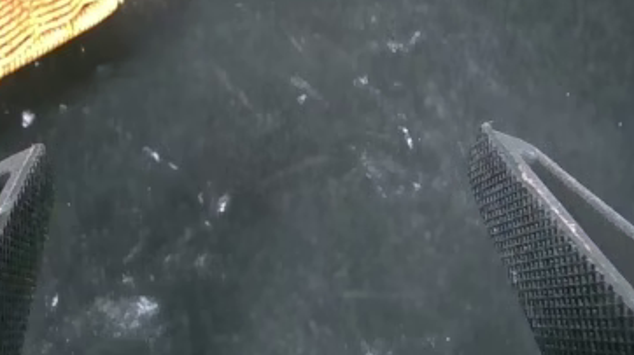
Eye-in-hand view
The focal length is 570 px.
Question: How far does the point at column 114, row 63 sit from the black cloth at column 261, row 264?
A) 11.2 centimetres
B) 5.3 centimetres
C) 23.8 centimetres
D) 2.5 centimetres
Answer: A) 11.2 centimetres

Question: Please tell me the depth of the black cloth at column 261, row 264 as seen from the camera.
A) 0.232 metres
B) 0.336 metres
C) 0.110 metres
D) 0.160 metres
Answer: A) 0.232 metres

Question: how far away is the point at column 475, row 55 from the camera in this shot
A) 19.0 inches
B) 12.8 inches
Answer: B) 12.8 inches

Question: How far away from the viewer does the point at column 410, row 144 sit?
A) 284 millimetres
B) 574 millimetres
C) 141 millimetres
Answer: A) 284 millimetres

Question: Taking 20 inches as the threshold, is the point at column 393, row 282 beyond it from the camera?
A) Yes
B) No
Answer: B) No

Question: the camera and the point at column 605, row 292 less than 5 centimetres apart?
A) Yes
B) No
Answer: B) No

